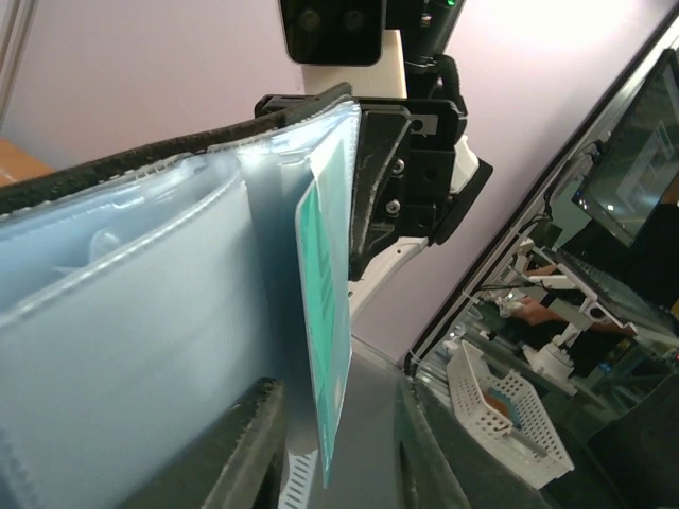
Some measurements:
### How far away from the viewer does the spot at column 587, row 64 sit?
70.3cm

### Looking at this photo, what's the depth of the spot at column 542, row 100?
72.9cm

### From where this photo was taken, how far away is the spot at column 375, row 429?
68.7cm

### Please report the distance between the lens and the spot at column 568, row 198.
74.4cm

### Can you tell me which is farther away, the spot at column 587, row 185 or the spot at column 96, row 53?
The spot at column 96, row 53

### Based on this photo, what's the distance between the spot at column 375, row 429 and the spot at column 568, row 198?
53.1cm

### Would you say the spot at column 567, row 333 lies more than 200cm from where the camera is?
No

